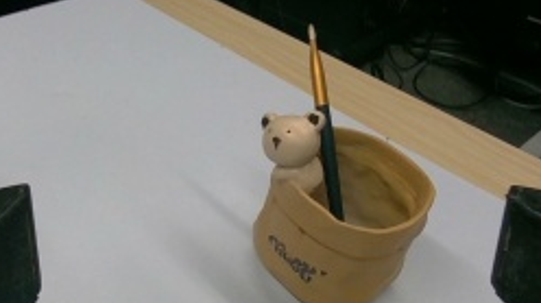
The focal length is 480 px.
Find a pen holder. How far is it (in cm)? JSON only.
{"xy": [332, 258], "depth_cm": 22.5}
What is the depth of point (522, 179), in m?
0.374
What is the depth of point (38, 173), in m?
0.340
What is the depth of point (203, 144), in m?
0.368
